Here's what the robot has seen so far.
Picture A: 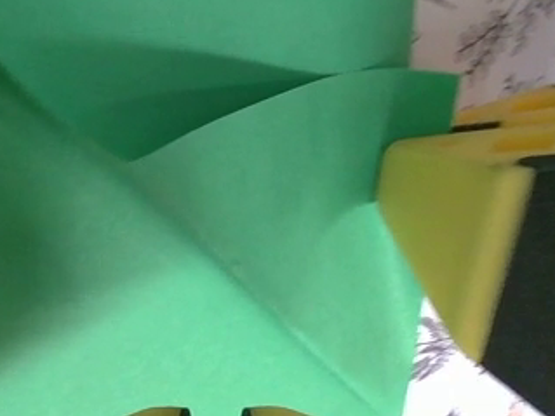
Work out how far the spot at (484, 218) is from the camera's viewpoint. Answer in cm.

10.8 cm.

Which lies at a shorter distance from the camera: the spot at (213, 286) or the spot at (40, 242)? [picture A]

The spot at (40, 242).

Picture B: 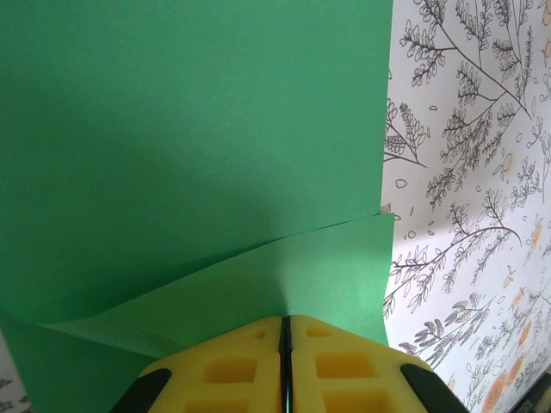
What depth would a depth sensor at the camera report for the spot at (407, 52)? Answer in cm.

9.6 cm.

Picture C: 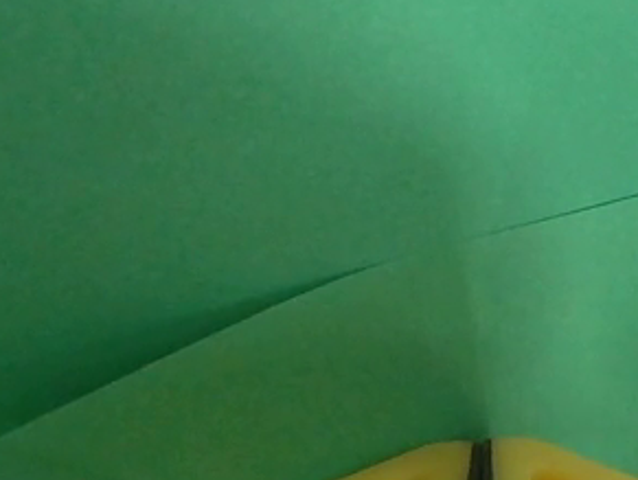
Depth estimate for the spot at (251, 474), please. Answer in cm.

8.0 cm.

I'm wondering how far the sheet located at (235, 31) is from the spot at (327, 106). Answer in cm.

1.0 cm.

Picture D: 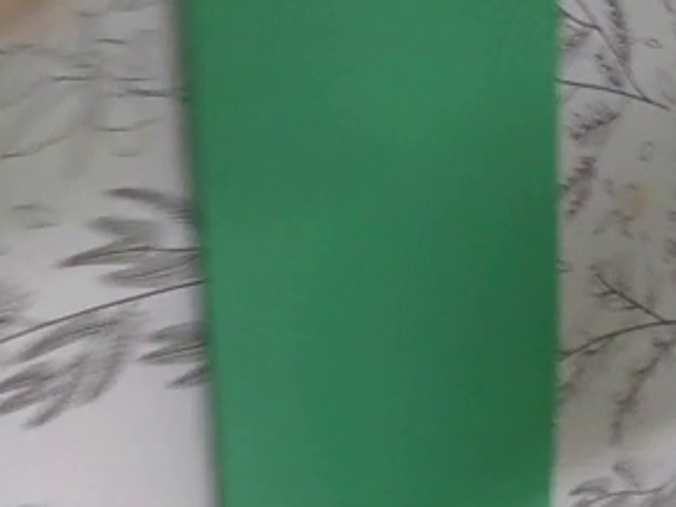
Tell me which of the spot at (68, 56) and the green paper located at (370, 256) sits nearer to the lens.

The spot at (68, 56).

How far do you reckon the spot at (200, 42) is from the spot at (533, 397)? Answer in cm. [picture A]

7.8 cm.

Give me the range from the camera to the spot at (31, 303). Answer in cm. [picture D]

13.6 cm.

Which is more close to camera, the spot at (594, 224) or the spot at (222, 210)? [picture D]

The spot at (222, 210).

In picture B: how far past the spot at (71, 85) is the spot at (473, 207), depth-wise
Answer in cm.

10.0 cm.

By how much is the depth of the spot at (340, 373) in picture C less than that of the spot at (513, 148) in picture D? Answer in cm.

11.9 cm.

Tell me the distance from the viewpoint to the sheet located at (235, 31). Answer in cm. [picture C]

6.7 cm.

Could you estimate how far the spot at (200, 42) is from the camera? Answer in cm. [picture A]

10.5 cm.

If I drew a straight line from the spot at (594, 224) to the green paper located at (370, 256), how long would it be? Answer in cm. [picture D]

7.2 cm.

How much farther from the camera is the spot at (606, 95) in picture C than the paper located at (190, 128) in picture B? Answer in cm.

2.4 cm.

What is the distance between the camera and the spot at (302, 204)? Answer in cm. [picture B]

8.7 cm.

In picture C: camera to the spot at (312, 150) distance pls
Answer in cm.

7.3 cm.

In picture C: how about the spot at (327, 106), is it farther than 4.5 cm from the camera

Yes.

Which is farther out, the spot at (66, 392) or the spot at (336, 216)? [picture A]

The spot at (336, 216).

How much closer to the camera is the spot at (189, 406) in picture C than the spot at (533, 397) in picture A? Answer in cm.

4.0 cm.

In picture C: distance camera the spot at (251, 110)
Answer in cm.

6.9 cm.

